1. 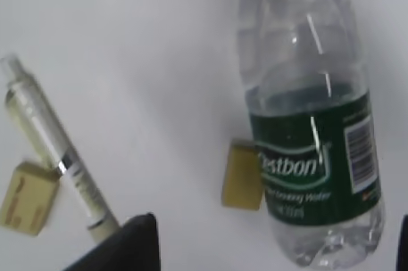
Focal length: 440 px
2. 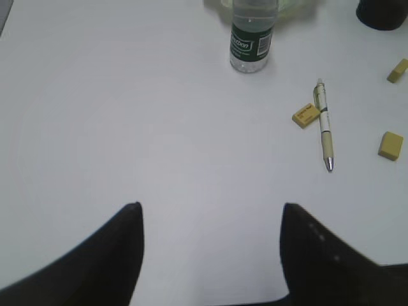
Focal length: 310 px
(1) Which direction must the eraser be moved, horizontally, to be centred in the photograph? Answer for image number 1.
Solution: right
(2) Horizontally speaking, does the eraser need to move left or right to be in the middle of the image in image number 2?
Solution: left
